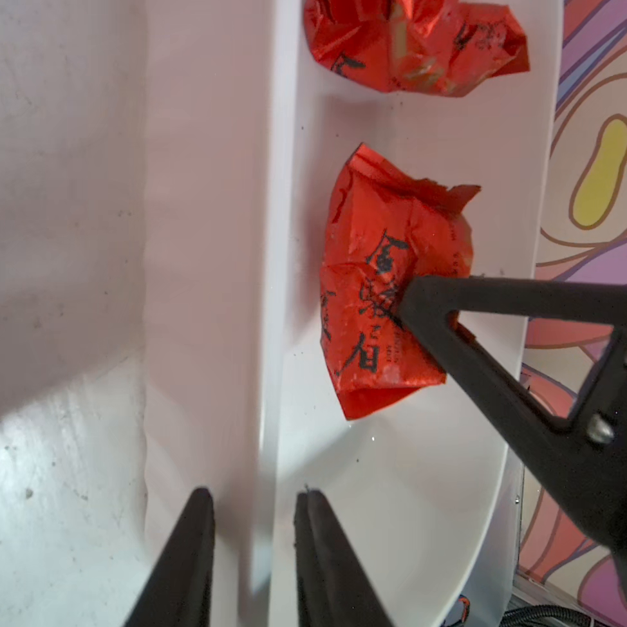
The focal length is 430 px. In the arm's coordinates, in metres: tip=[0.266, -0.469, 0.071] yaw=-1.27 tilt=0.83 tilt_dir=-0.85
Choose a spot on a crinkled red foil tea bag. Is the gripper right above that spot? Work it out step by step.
Crinkled red foil tea bag: pixel (391, 31)
Going straight down, the gripper lands at: (177, 459)
Error right in the image: about 0.079 m
Error up in the image: about 0.115 m
Image right, in the arm's axes = (cos(yaw), sin(yaw)) = (cos(-1.27), sin(-1.27)) = (0.296, -0.955)
Image up, in the arm's axes = (-sin(yaw), cos(yaw)) = (0.955, 0.296)
Move = error right * image right + error up * image up = 0.079 * (0.296, -0.955) + 0.115 * (0.955, 0.296) = (0.133, -0.041) m
New position = tip + move = (0.266, -0.469) + (0.133, -0.041) = (0.399, -0.510) m
Length of the move = sqrt(0.133^2 + (-0.041)^2) = 0.139 m
Lined up (within 0.02 m)? 0.139 >= 0.02, so no
